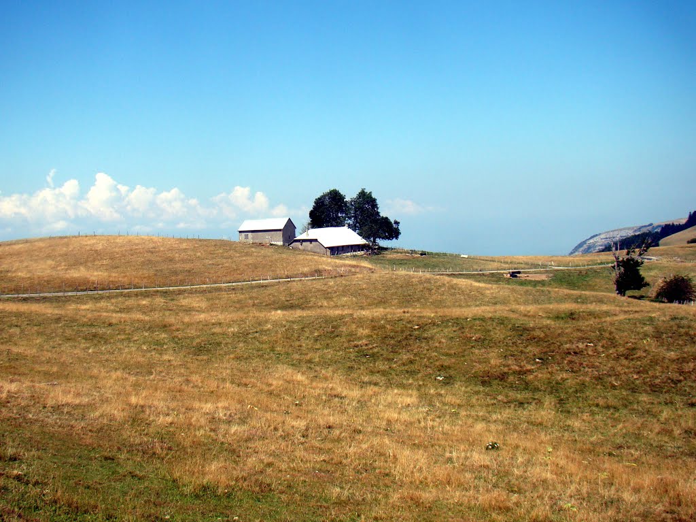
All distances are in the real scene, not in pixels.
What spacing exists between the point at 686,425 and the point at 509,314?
1813 cm

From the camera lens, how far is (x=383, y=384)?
2745cm

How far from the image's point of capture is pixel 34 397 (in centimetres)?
1919

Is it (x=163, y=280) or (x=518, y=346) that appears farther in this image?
(x=163, y=280)

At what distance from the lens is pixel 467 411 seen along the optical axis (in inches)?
891

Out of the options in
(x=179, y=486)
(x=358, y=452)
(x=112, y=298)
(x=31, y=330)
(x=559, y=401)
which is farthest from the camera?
(x=112, y=298)

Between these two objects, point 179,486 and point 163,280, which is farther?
point 163,280

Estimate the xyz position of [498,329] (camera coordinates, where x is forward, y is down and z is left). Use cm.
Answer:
(3384, 467, -1023)

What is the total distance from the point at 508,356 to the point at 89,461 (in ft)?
75.7

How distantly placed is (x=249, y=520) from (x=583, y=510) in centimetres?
798

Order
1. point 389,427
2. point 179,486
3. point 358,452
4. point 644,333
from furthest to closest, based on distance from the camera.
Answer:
point 644,333, point 389,427, point 358,452, point 179,486

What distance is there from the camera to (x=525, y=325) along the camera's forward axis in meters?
34.1

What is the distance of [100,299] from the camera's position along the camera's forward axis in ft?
196

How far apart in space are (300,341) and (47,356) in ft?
52.2

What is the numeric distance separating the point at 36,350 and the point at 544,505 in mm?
32537

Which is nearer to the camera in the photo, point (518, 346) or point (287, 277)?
point (518, 346)

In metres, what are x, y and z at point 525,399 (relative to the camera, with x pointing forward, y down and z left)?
(24.38, 6.79, -8.70)

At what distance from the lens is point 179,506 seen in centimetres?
1139

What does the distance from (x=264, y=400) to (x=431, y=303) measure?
32611mm

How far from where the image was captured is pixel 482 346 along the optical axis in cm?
3147

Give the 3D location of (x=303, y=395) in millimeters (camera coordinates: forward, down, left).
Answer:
(24094, 6478, 2154)

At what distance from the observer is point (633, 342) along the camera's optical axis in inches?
1148

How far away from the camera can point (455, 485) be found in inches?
531
